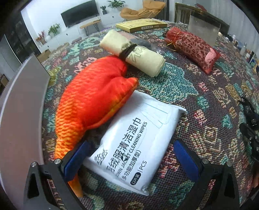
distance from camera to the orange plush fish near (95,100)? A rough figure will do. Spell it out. nine centimetres
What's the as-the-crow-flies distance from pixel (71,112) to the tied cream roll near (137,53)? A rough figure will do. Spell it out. twelve centimetres
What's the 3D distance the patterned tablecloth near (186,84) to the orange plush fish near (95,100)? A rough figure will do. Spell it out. fourteen centimetres
